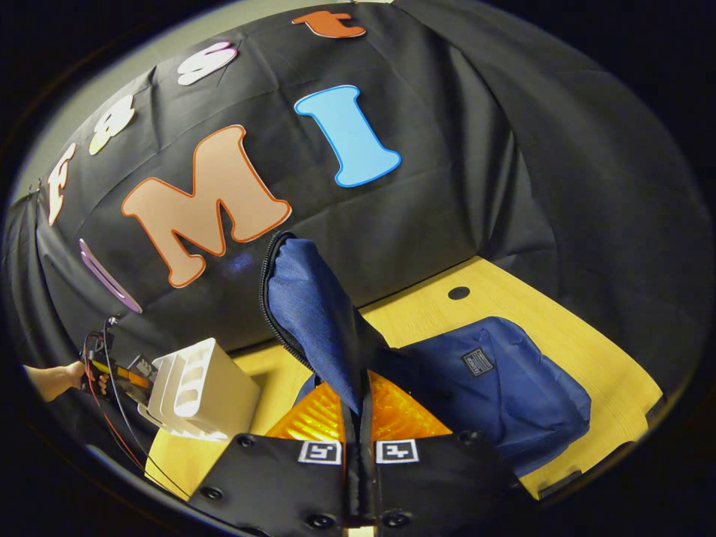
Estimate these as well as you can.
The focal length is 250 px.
Give me the depth of the spot at pixel (174, 218). In millimetres, please. Answer: approximately 415mm
From this vantage point, how far off is the counter at (553, 328), in millimetres? Answer: approximately 310mm
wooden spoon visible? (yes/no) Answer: no
